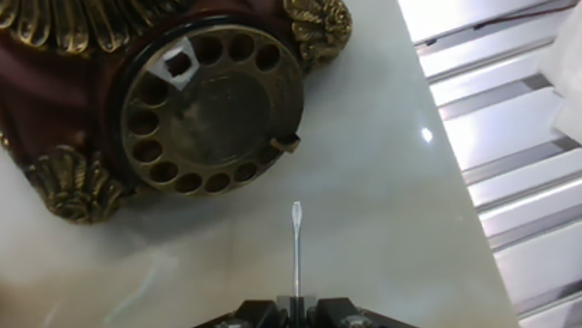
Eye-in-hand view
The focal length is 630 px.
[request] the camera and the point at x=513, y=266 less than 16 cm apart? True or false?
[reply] false
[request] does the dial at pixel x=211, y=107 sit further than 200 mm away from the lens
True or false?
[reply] true
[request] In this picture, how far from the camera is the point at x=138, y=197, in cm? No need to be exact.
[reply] 35 cm
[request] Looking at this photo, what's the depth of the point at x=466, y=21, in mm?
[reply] 369 mm
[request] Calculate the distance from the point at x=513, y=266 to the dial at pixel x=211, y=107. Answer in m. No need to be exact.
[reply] 0.21 m
